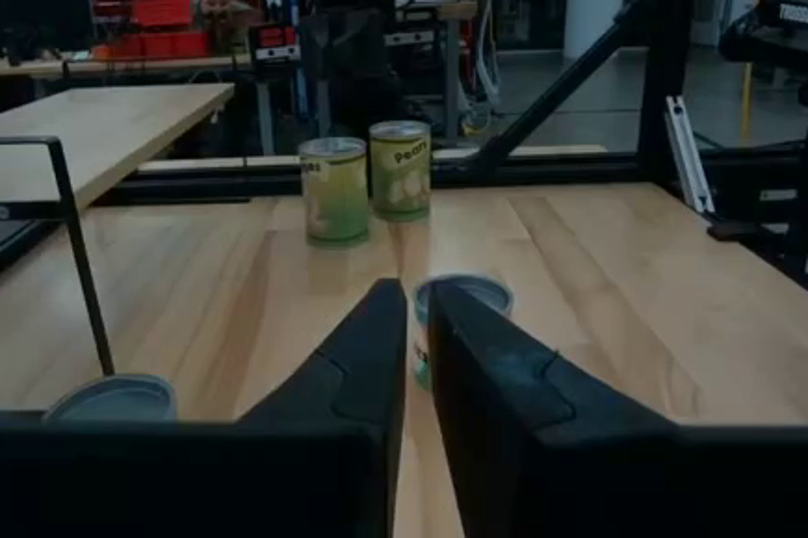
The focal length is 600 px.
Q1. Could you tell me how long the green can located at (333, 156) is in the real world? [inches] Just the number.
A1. 4.3

